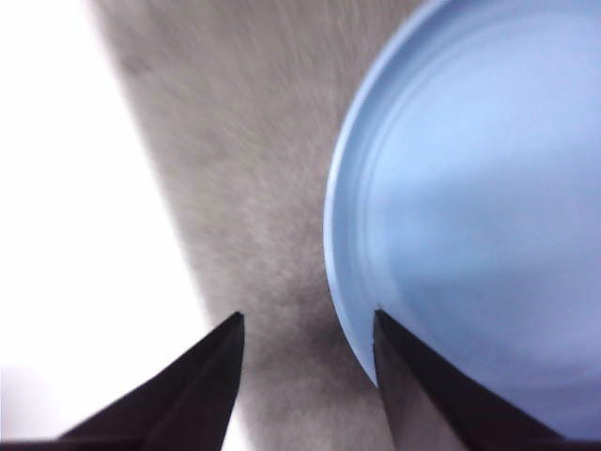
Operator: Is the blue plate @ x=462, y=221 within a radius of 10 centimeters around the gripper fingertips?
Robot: Yes
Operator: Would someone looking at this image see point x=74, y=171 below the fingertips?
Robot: No
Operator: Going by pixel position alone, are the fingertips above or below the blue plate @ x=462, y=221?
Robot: Below
